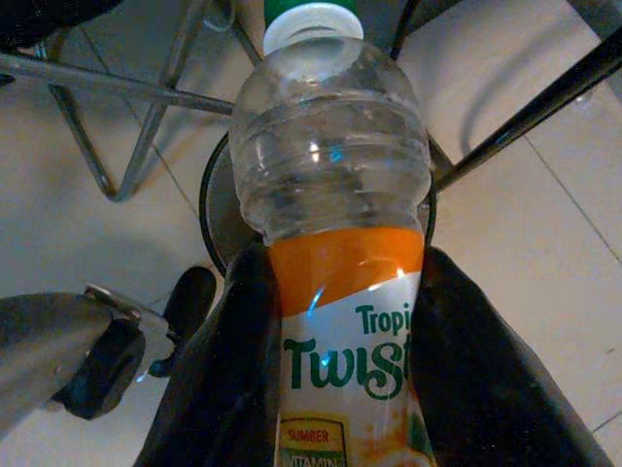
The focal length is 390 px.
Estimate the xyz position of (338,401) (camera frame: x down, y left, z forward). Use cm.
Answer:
(3.3, -0.5, 7.5)

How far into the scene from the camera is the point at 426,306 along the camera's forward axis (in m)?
0.076

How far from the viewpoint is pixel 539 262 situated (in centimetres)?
64.1

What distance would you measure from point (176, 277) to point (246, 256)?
0.584 m

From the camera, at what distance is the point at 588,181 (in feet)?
2.138

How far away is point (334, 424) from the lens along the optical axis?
75mm

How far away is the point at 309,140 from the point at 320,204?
0.013 metres

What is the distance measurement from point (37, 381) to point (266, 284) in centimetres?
27.2

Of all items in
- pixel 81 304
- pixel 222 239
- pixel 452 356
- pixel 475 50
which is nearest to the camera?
pixel 452 356

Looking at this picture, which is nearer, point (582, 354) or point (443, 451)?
point (443, 451)

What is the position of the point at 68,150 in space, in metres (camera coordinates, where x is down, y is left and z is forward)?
(-0.129, 0.399, 0.645)

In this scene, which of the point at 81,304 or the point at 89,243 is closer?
the point at 81,304

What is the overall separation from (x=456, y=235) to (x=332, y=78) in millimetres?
610

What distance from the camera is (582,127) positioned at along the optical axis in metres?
0.657

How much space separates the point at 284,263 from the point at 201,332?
2.1cm

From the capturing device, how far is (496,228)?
2.124ft

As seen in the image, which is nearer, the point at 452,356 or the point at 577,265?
the point at 452,356

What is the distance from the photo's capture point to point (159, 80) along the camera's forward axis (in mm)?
426

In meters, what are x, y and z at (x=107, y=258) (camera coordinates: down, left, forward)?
(0.047, 0.326, 0.630)

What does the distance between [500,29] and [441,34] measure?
0.088m

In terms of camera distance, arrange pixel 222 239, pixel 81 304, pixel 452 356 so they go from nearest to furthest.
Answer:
1. pixel 452 356
2. pixel 81 304
3. pixel 222 239

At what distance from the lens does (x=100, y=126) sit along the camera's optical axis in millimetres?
648

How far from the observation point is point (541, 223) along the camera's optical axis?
25.47 inches
